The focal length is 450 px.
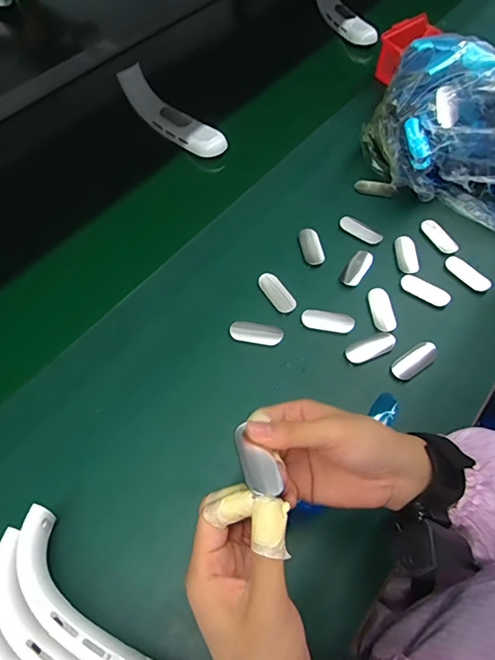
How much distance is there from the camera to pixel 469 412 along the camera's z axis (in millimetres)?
462

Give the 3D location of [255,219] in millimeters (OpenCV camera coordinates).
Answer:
(10, -143, 577)

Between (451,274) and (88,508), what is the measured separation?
0.472m

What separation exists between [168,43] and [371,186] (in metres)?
1.182

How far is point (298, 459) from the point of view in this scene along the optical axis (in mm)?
331

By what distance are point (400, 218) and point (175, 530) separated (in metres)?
0.458

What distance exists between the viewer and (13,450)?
431 mm

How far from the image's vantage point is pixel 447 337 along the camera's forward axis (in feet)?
1.635

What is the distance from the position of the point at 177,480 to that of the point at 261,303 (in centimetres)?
21.4

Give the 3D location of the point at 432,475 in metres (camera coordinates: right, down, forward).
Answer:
(0.130, 0.103, 0.314)

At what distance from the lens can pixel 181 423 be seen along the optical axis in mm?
463

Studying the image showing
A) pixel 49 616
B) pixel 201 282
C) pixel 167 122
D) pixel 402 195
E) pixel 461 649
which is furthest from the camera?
pixel 167 122

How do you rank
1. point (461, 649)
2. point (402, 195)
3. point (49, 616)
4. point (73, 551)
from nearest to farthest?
1. point (461, 649)
2. point (49, 616)
3. point (73, 551)
4. point (402, 195)

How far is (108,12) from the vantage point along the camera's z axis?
4.616 ft

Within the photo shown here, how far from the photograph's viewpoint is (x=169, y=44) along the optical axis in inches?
56.91

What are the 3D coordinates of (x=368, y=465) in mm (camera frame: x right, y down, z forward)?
(81, 91, 301)

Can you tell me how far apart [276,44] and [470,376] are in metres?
1.349

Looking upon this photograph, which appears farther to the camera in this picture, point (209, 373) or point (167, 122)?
point (167, 122)

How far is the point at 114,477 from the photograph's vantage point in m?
0.430

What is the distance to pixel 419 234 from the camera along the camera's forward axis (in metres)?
0.568

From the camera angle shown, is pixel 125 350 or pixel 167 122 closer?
pixel 125 350

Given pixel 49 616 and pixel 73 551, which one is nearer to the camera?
pixel 49 616

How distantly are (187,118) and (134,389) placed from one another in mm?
441
